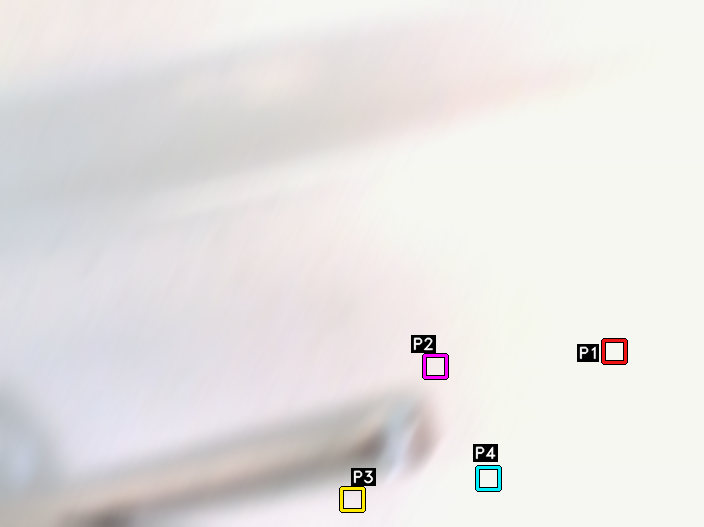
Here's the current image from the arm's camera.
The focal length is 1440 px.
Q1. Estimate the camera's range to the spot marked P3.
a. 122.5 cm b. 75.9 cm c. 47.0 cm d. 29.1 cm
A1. d. 29.1 cm

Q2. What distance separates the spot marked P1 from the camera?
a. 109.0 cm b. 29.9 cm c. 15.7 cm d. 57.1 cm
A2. b. 29.9 cm

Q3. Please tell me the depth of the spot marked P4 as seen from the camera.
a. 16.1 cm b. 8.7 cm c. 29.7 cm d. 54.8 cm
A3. c. 29.7 cm

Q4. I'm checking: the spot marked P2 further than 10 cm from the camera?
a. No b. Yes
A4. b. Yes

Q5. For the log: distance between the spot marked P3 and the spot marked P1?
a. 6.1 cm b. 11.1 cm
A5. a. 6.1 cm

